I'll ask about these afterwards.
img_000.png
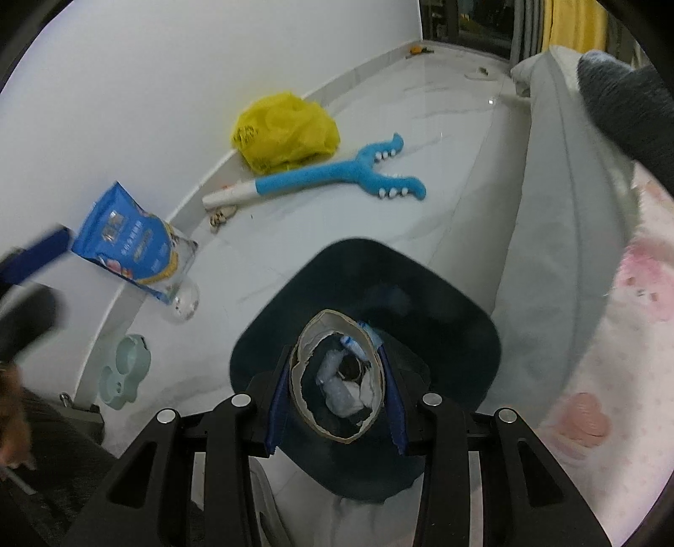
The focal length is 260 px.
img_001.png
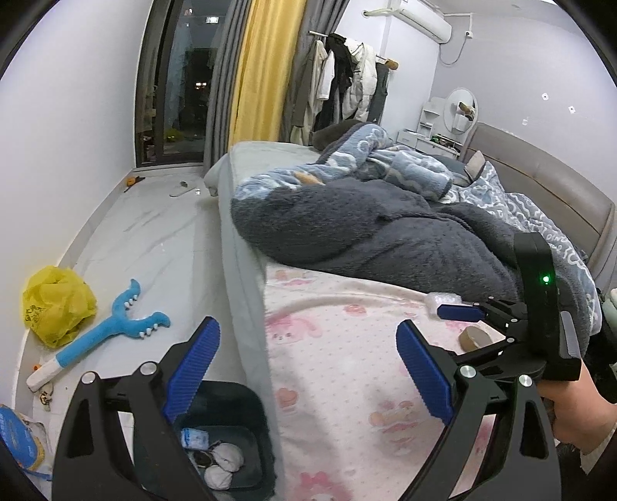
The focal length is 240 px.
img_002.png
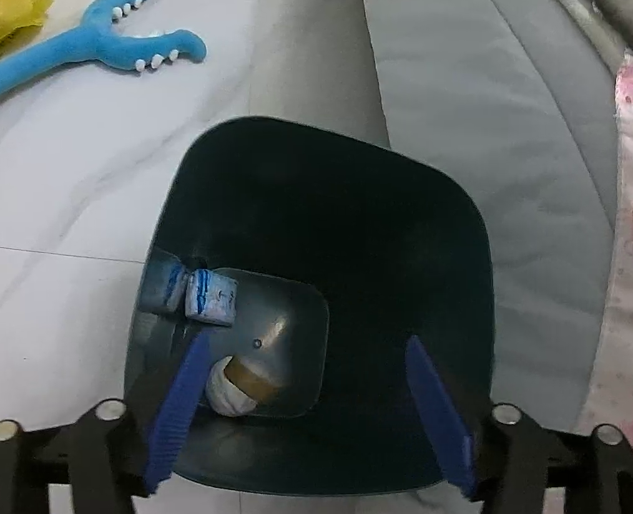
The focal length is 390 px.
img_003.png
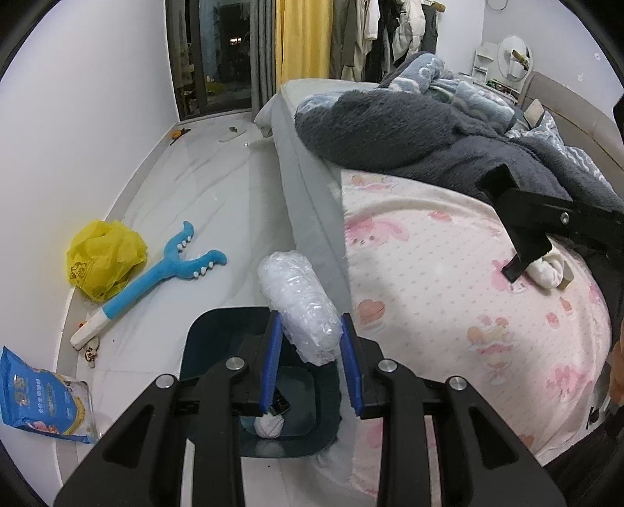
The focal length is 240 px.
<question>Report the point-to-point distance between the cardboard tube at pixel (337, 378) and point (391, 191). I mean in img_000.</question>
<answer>roughly 60.5 cm</answer>
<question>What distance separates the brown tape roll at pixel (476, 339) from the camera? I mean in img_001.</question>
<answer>roughly 25.7 cm</answer>
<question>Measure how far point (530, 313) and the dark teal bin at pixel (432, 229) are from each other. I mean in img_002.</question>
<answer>roughly 11.3 cm</answer>
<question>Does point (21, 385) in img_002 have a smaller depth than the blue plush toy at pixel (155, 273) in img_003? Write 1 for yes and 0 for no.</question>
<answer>1</answer>
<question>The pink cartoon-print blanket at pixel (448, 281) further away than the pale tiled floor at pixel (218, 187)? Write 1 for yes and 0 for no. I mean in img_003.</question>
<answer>0</answer>
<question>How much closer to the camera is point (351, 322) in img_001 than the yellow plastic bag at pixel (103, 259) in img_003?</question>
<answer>30.5 cm</answer>
